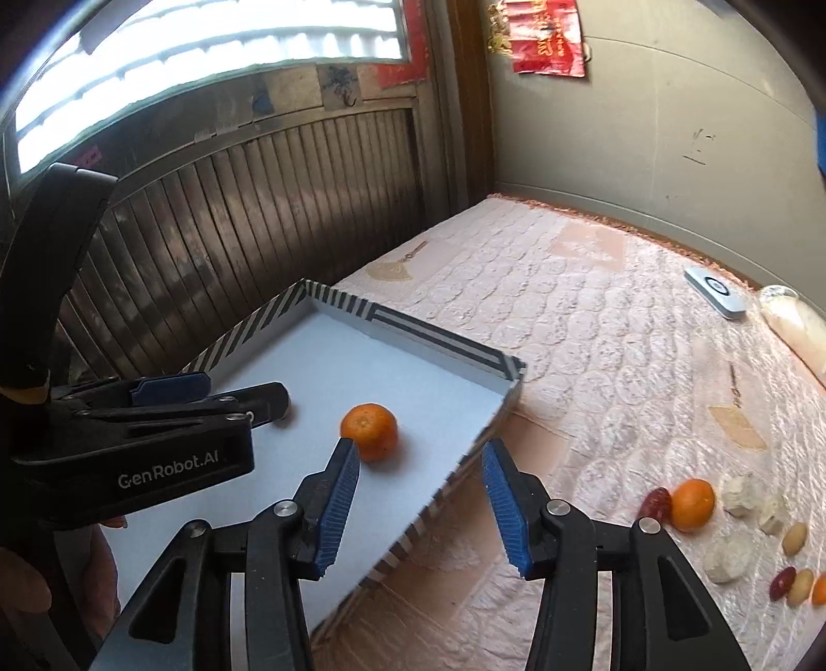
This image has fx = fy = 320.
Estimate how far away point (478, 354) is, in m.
0.201
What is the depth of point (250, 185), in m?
0.311
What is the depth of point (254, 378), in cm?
24.9
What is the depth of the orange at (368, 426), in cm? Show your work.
Actual span ≈ 3.6 cm
Opposite edges: (352, 408), (392, 455)
Apparent span = √((392 − 352)² + (455 − 408)²) = 62 px
Depth = focal length × actual span ÷ apparent span = 320 × 3.6 ÷ 62 = 18.6 cm
